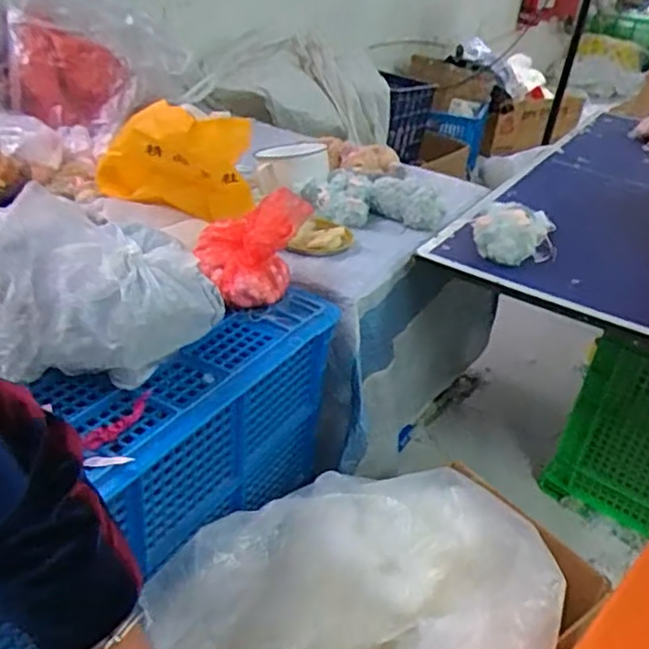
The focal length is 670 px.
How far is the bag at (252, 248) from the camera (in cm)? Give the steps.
Opposite edges: (198, 266), (312, 209)
True span: about 17.6 cm
Span in the image = sqrt((312 - 198)^2 + (266 - 209)^2) = 127 px
Depth = focal length * true span / span in the image = 670 * 17.6 / 127 = 92.9 cm
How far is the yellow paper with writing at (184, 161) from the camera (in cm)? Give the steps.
Opposite edges: (95, 183), (247, 183)
True span: about 24.6 cm
Span in the image = 247 - 95 = 152 px
Depth = focal length * true span / span in the image = 670 * 24.6 / 152 = 108.4 cm
